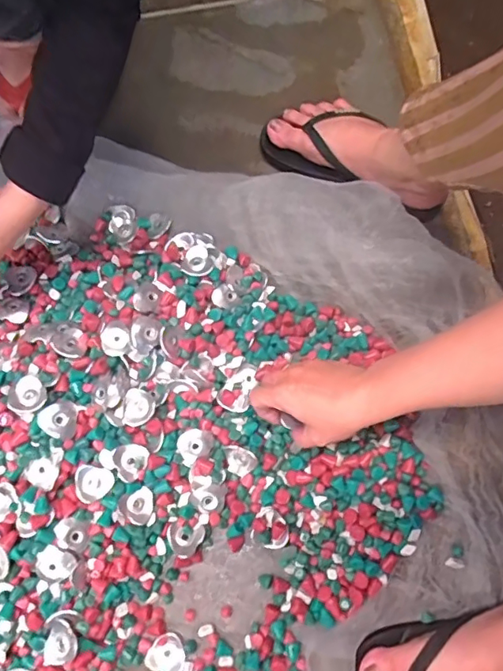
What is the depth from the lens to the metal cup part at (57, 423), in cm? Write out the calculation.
Opposite edges: (36, 420), (77, 420)
Actual size parallel to the image plane ≈ 4.0 cm
Size in the image = 77 - 36 = 41 px
Focal length ≈ 520 px
Distance from the camera = focal length × actual size / size in the image = 520 × 4.0 / 41 = 50.7 cm
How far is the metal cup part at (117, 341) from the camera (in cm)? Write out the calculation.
Opposite edges: (115, 320), (115, 356)
Actual size parallel to the image plane ≈ 3.7 cm
Size in the image = 356 - 320 = 36 px
Distance from the camera = focal length × actual size / size in the image = 520 × 3.7 / 36 = 53.4 cm
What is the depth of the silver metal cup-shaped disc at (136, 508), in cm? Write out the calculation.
Opposite edges: (143, 486), (143, 526)
Actual size parallel to the image plane ≈ 3.9 cm
Size in the image = 526 - 486 = 40 px
Distance from the camera = focal length × actual size / size in the image = 520 × 3.9 / 40 = 50.7 cm
